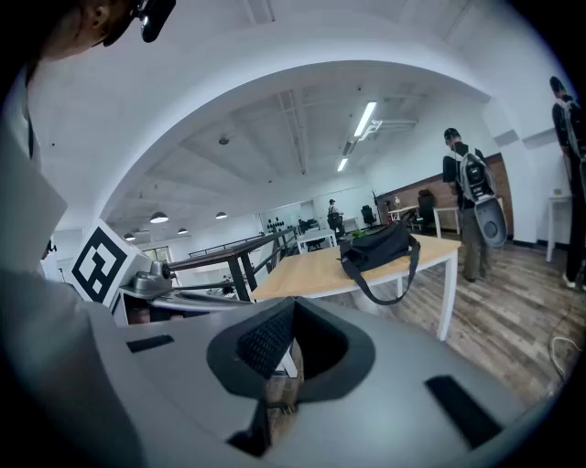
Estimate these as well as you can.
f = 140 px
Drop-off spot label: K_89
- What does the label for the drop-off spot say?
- The drop-off spot is labelled K_89.
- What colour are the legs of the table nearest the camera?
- White
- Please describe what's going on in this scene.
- This is a wide fisheye view of a large white-walled room with a wood-look floor, ceiling lights and several tables. A few people are standing around, including one on the right wearing a large pack on their back. Part of a grey gripper fills the foreground, and a black-and-white square marker is visible on the left.
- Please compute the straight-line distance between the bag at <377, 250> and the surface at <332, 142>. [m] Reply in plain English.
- My estimate is 4.54 m.
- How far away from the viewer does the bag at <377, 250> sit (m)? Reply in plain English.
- It's 0.62 m away.
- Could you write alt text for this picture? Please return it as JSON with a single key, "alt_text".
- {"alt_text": "Fisheye view of a bright indoor room with people standing around, a wooden-topped table holding a dark bag, and a gripper in the foreground."}
